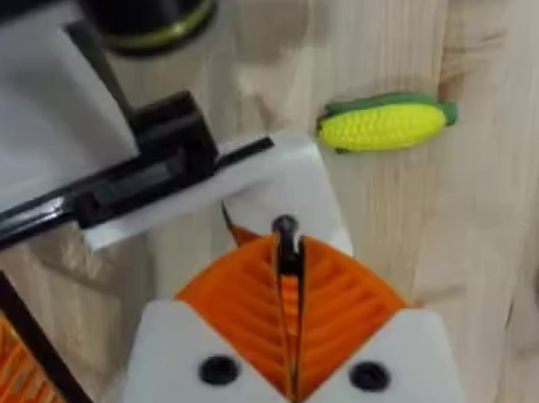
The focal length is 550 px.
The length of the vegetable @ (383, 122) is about 10 cm.
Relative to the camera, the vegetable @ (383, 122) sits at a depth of 36 cm.
